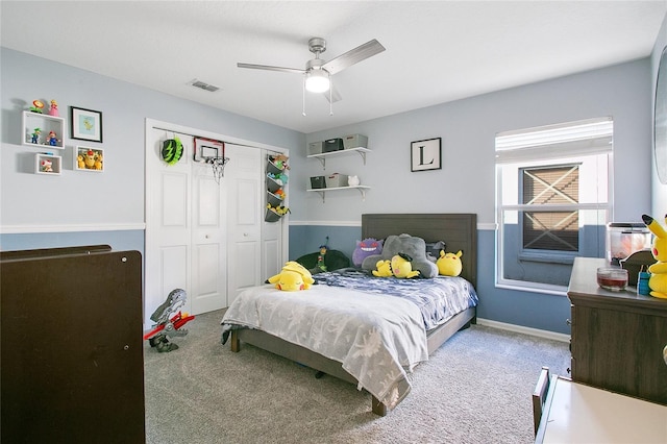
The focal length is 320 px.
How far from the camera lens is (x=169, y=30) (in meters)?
2.34

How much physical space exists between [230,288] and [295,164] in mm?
2126

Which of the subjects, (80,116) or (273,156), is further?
(273,156)

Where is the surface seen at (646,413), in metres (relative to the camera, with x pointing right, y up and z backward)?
(0.91, -0.56, -0.93)

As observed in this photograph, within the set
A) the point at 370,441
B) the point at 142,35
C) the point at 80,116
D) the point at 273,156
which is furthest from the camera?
the point at 273,156

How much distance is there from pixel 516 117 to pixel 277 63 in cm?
247

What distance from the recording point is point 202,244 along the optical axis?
3.97 metres

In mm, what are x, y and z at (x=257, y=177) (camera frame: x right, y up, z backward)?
(-1090, 639, -4590)

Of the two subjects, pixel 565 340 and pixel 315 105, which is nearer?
pixel 565 340

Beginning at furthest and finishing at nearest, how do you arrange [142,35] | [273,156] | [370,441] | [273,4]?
[273,156], [142,35], [273,4], [370,441]

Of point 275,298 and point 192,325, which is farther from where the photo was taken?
point 192,325

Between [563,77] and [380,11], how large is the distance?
2.11 m

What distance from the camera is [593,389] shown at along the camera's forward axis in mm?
1060

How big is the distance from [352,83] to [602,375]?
2.99 m

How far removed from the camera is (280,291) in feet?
8.82

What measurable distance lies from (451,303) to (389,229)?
1.46 metres

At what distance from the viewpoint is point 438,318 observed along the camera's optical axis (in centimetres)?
264

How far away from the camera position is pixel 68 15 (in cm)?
217

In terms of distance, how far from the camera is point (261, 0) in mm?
2002

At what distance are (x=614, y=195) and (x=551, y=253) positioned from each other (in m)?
1.31

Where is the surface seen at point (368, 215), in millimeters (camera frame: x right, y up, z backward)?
(488, 95, -4445)

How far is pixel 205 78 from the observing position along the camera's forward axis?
315 centimetres

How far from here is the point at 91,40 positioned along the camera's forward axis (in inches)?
97.4
